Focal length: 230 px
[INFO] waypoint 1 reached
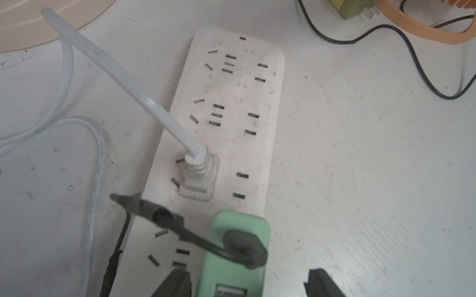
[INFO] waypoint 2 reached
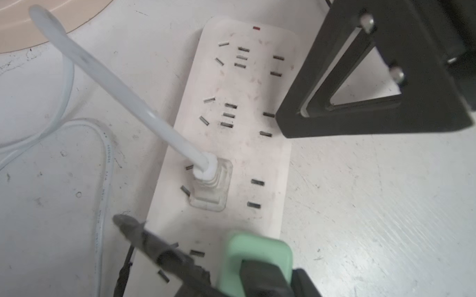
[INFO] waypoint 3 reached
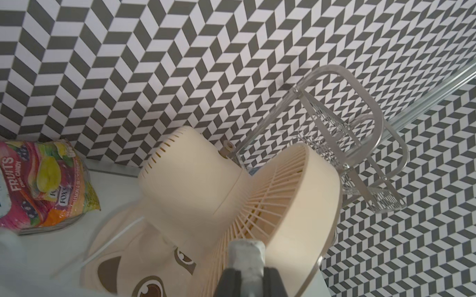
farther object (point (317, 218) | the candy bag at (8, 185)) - The candy bag at (8, 185).
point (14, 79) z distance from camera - 0.273 metres.
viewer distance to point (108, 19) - 0.261 metres.
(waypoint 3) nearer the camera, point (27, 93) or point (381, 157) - Point (27, 93).
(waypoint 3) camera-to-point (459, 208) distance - 0.687 metres.
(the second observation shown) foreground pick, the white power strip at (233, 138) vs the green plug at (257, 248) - The green plug.
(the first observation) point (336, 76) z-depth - 0.224 metres.
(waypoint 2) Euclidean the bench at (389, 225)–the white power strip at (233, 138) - 0.124 metres.
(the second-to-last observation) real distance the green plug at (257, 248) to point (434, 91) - 0.075 metres.
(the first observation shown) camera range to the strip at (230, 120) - 0.177 metres.
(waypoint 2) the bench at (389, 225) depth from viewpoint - 0.172 metres.
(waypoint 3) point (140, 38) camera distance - 0.293 metres.
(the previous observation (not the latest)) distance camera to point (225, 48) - 0.158 metres.
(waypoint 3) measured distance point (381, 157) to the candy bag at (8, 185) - 0.943 metres.
